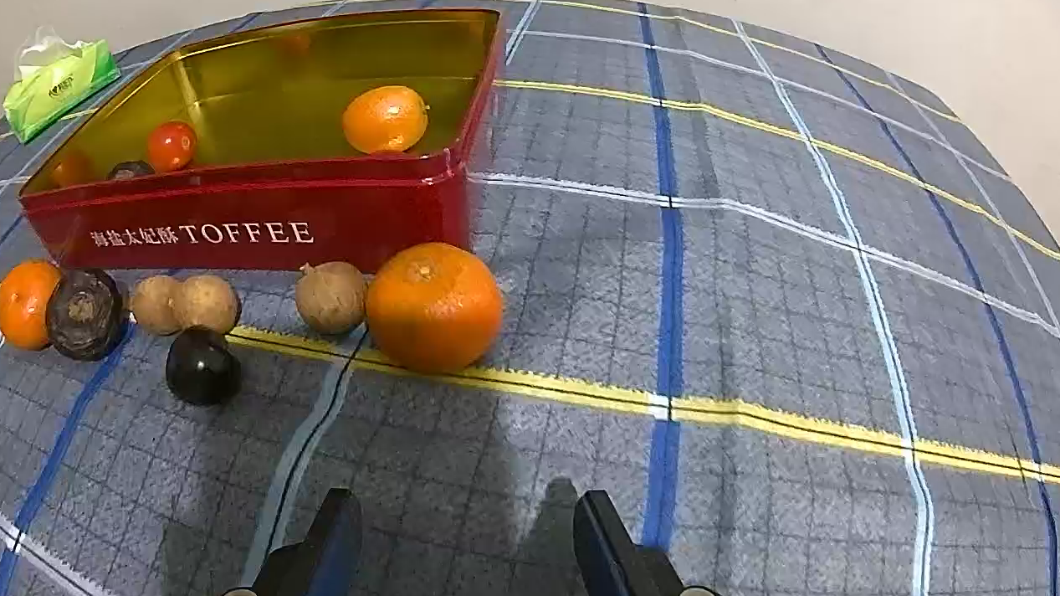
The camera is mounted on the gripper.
Which side of the image has the dark round fruit at (202, 366) in it, left or right? -> Left.
Is it wrong to say that the orange at (434, 302) sits right of the dark round fruit at (202, 366) from the camera's point of view? -> No.
